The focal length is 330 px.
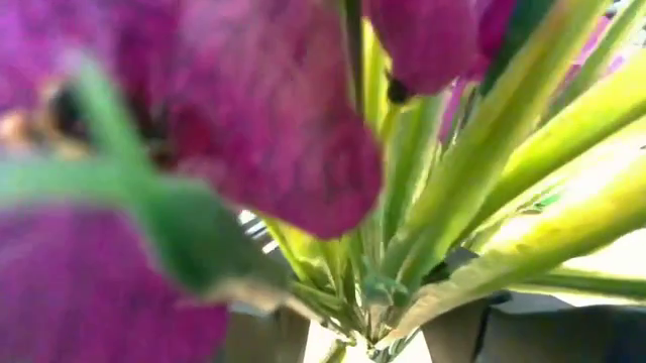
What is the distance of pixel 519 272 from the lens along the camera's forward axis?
0.227 feet

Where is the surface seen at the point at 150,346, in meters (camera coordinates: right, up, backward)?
(-0.020, -0.018, -0.037)

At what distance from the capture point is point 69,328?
0.04 metres

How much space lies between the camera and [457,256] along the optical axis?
0.253ft

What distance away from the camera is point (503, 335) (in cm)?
5.0

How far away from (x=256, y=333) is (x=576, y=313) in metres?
0.04

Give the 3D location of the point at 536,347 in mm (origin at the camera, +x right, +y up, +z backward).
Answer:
(28, -22, -43)

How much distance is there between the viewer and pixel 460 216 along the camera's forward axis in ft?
0.27

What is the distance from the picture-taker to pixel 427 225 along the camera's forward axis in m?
0.08

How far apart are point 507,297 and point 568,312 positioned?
0.078ft

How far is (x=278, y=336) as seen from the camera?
59 millimetres

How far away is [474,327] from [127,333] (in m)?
0.05

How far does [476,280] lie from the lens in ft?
0.21

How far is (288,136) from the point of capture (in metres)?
0.06

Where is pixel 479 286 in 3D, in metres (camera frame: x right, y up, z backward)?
(0.030, -0.020, -0.064)
